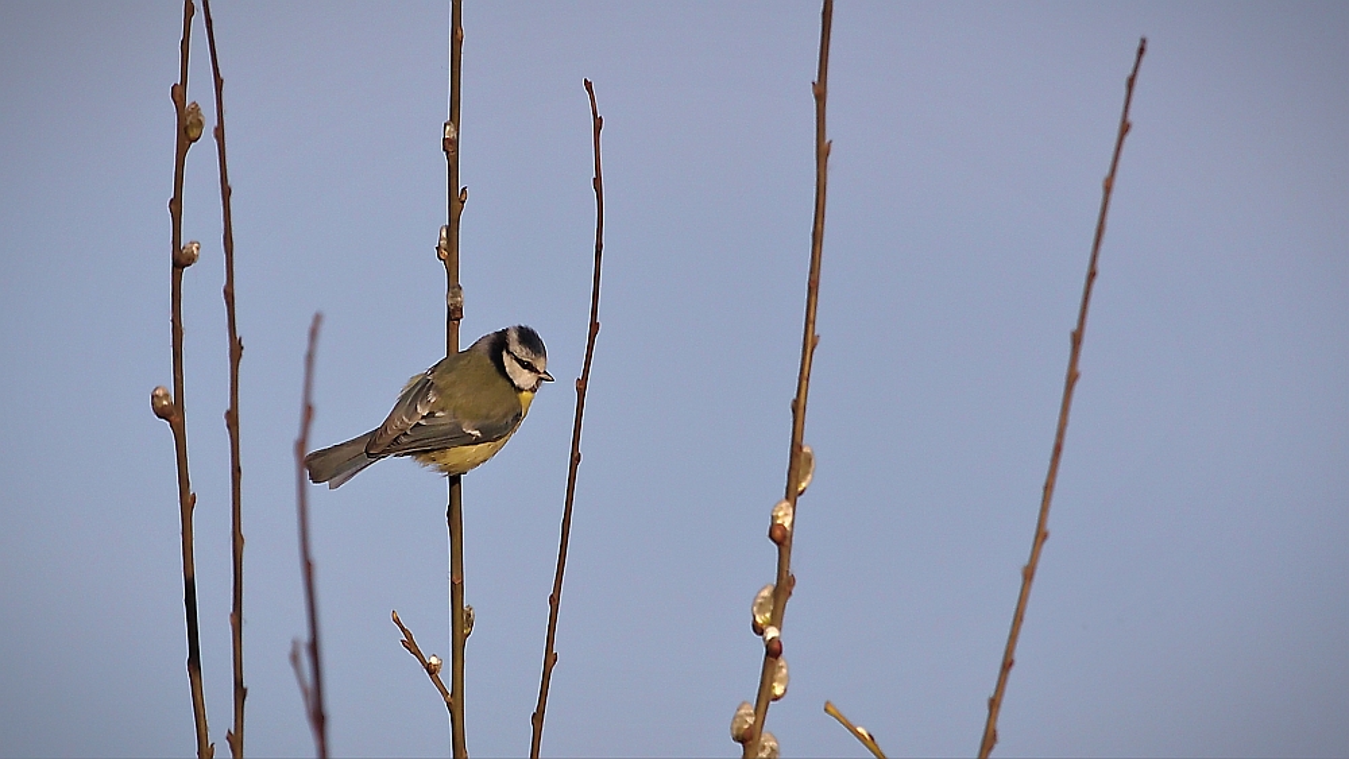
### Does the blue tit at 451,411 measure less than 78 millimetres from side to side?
Yes.

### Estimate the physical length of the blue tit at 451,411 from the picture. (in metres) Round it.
0.12 metres.

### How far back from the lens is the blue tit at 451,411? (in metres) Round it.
0.85 metres.

